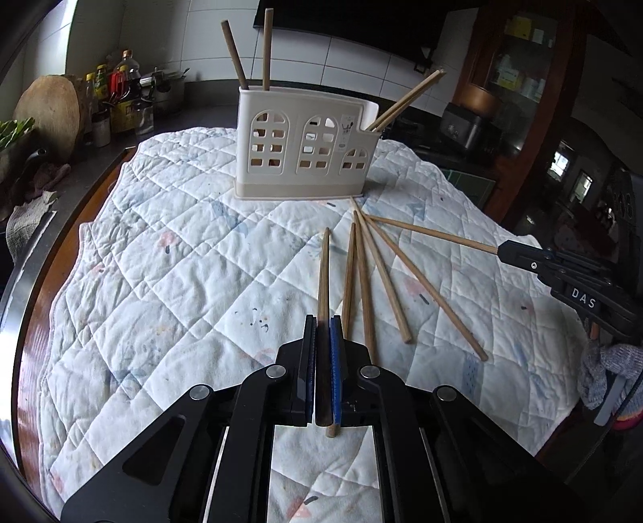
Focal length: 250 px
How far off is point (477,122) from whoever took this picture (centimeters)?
The camera is 85.0 centimeters from point (477,122).
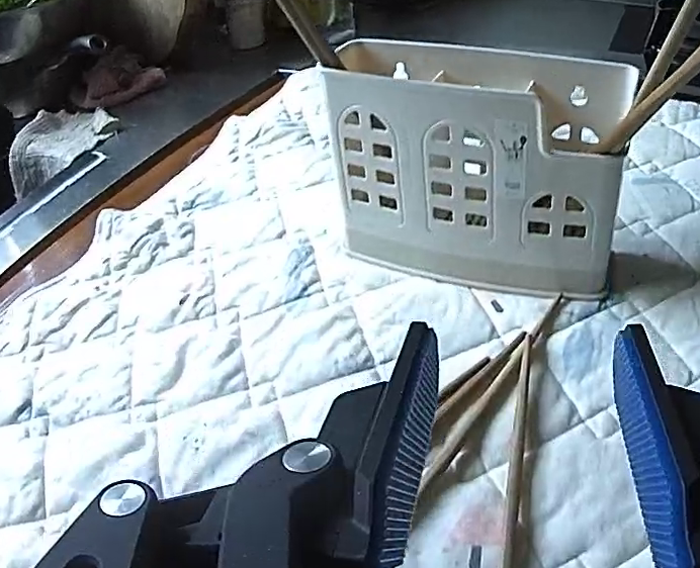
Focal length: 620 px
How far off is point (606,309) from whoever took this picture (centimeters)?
The camera is 38.0 centimeters from point (606,309).
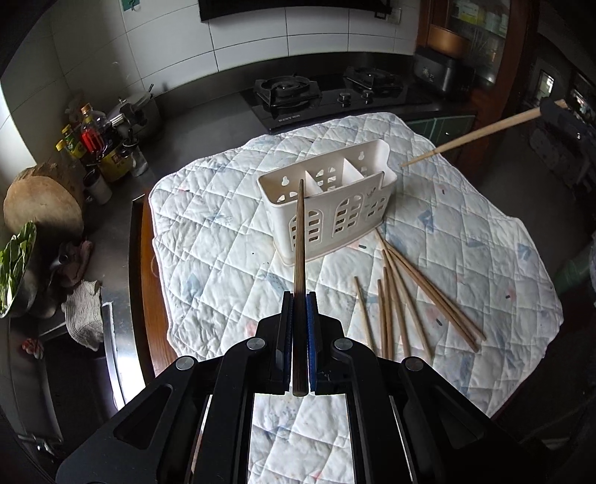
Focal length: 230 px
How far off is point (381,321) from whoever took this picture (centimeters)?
The camera is 29.8 centimeters from point (381,321).
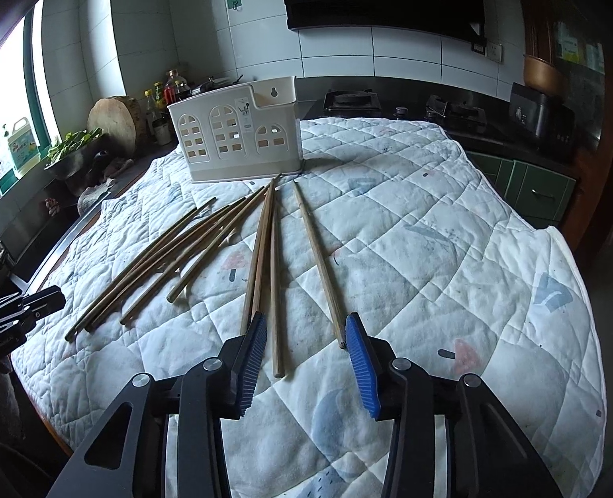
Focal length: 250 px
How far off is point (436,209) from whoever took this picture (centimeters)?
The camera is 25.6 centimeters from point (436,209).
